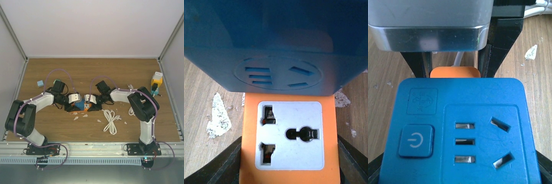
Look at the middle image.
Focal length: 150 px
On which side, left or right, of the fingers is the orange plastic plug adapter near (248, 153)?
left

